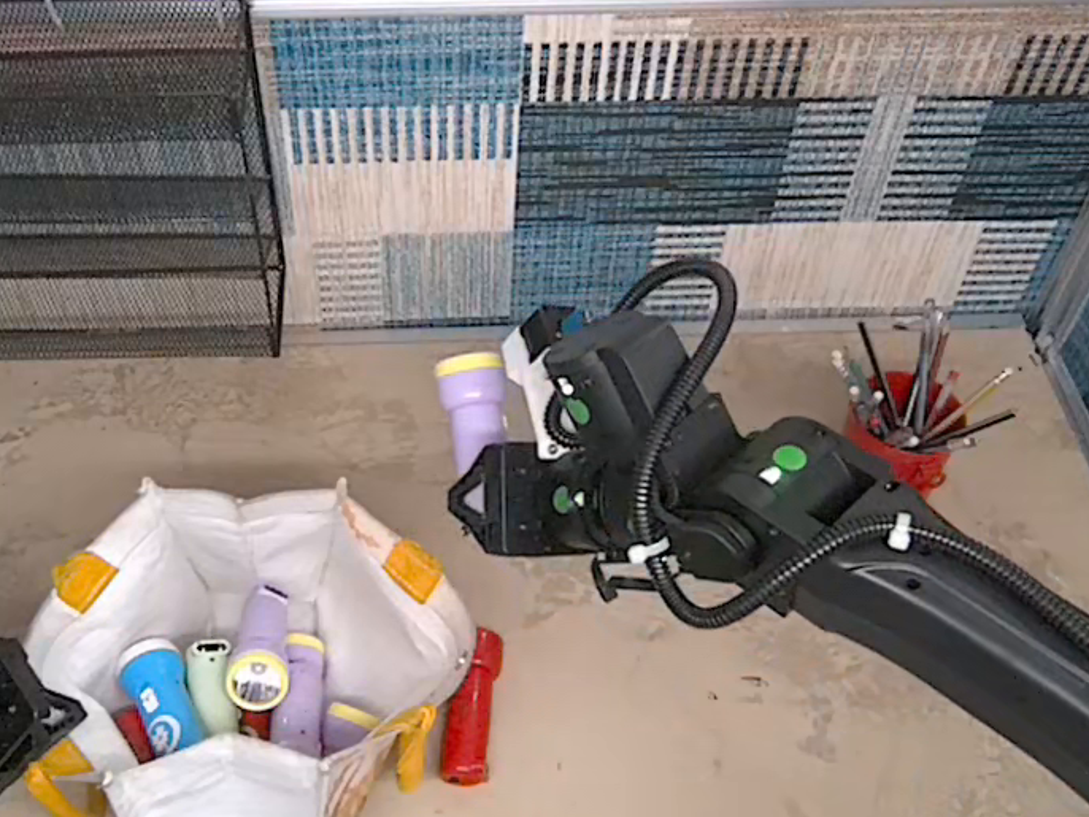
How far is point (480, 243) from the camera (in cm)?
119.8
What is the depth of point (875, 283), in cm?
124.2
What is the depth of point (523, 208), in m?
1.159
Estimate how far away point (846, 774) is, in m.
0.937
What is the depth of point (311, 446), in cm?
114.3
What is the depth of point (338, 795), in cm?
79.7
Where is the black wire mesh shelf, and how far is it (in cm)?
(26, 195), 113.2 cm
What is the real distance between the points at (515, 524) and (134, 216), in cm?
63.6
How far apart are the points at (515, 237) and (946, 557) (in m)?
0.743
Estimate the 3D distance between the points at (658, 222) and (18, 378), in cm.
65.2
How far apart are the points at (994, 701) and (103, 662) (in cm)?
59.2
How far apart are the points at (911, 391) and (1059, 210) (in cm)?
30.5
